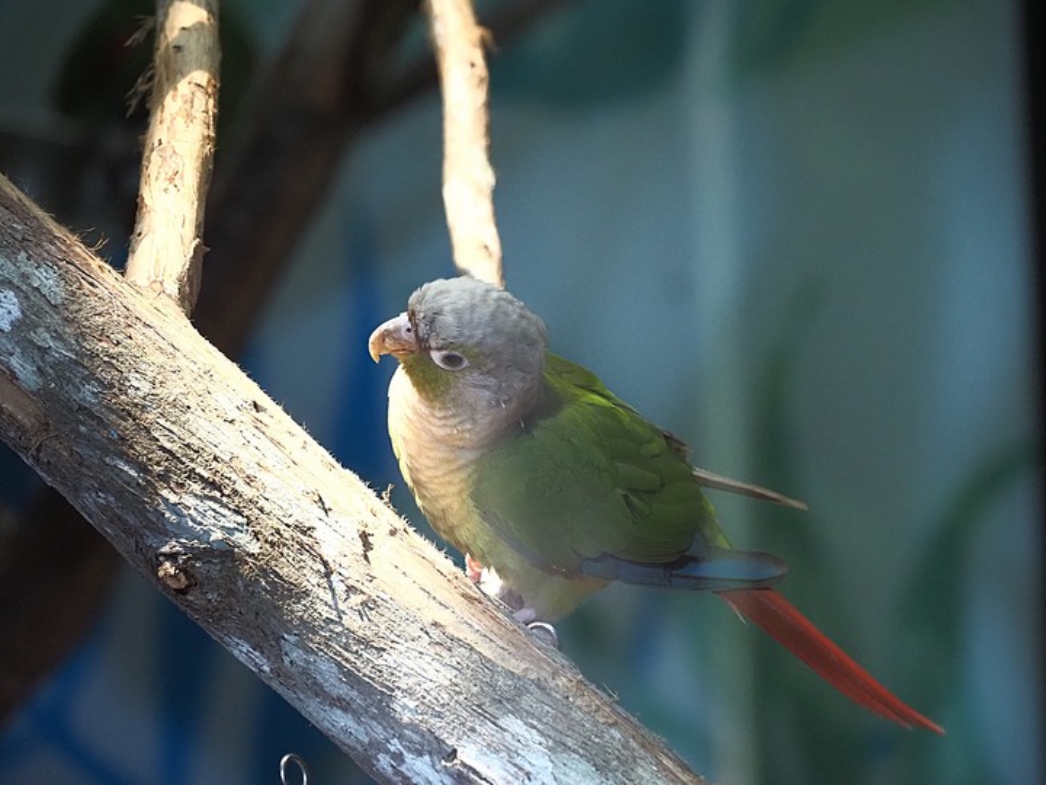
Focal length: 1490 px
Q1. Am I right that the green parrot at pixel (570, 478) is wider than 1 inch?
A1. yes

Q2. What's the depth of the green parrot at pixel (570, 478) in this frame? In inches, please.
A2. approx. 18.3 inches

